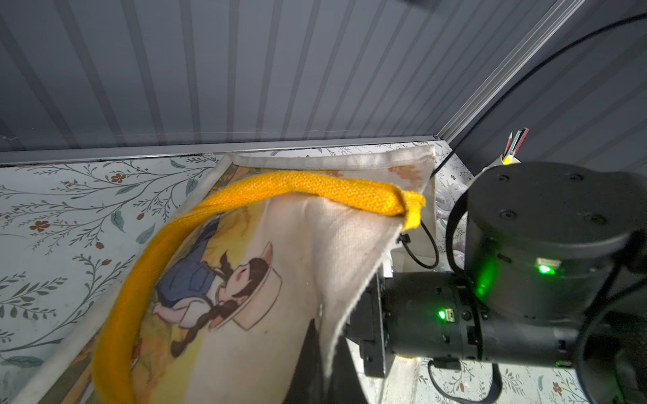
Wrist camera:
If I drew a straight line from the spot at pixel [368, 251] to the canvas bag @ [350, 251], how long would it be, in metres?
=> I get 0.007 metres.
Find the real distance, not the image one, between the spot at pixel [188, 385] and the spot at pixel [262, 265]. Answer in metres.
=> 0.061 metres or so.
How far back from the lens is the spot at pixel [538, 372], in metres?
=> About 0.409 metres from the camera.
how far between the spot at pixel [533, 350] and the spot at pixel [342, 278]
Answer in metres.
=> Just about 0.129 metres.
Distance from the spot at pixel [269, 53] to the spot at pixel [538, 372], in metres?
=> Looks like 0.697 metres.
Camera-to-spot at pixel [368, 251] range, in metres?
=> The depth is 0.094 metres.
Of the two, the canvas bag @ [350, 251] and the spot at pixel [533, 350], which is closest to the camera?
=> Pretty sure it's the canvas bag @ [350, 251].
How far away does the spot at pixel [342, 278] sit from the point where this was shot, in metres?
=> Its depth is about 0.089 metres.
